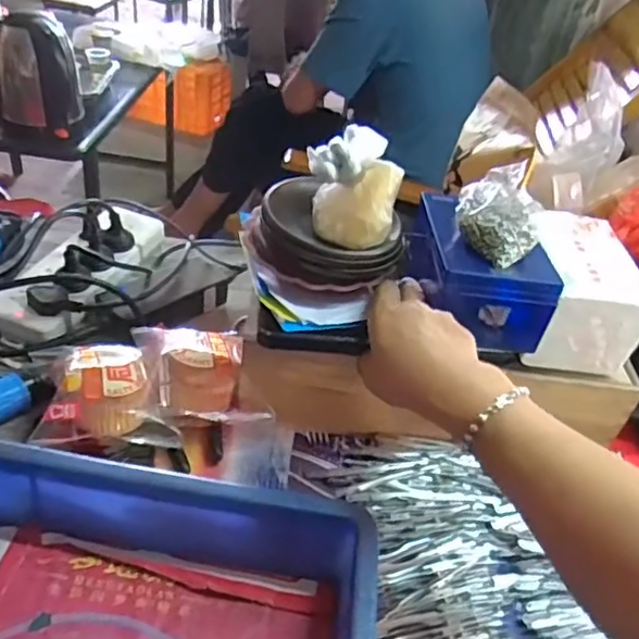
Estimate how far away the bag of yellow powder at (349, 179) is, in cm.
50.0
